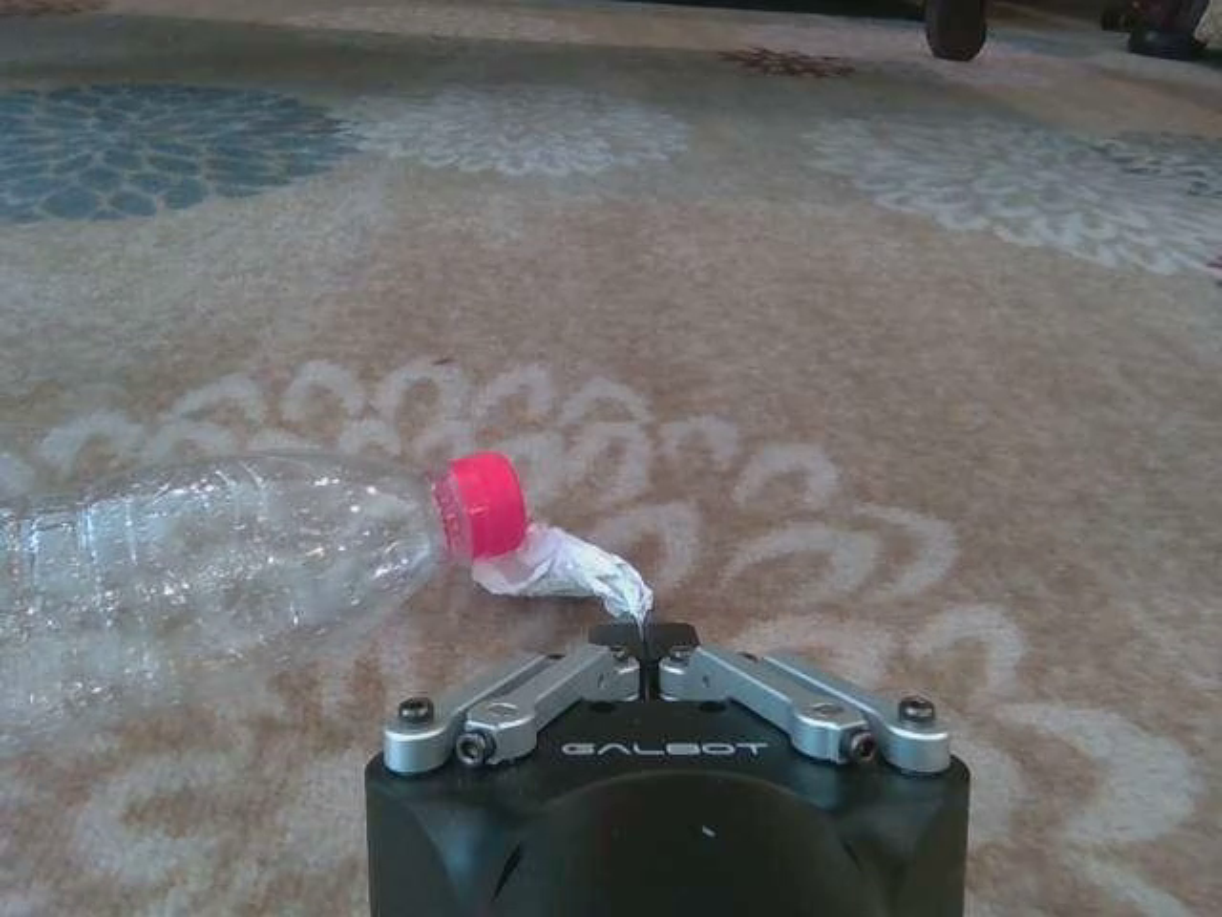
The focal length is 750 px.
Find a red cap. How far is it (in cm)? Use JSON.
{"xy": [482, 501], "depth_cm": 22.2}
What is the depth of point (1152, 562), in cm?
27.7
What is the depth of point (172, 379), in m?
0.329
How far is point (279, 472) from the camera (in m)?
0.204
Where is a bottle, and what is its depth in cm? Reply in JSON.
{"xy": [159, 587], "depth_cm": 18.1}
